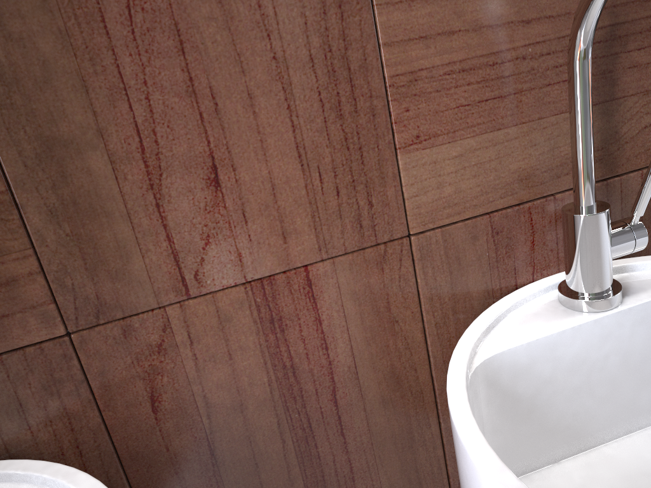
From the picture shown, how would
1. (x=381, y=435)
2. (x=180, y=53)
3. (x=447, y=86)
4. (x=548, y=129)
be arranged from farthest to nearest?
(x=381, y=435)
(x=548, y=129)
(x=447, y=86)
(x=180, y=53)

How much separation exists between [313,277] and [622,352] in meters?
0.30

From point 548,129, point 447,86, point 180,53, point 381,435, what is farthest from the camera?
point 381,435

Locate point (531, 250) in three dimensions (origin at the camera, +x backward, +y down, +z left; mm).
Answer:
(-575, 6, -210)

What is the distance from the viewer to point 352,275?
21.0 inches

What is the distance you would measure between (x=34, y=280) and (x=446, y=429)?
435 millimetres

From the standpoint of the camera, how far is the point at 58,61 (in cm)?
42

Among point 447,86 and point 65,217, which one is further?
point 447,86

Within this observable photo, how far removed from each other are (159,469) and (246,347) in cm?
15

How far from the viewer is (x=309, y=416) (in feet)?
1.85

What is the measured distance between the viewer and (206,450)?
545 millimetres

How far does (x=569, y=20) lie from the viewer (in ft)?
1.69

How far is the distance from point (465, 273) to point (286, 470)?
0.27 metres

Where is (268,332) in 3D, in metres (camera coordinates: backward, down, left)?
(-0.53, 0.08, 0.05)

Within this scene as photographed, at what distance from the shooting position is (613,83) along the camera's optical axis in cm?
55

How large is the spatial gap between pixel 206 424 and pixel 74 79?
12.8 inches

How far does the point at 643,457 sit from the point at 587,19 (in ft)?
1.33

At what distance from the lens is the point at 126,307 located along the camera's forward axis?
0.49 metres

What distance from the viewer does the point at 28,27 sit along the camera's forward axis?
0.41 m

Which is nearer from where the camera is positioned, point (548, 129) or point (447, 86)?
point (447, 86)

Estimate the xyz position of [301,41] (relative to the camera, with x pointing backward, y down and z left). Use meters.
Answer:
(-0.46, -0.17, 0.02)

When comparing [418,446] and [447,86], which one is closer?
[447,86]

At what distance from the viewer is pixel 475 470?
1.23ft
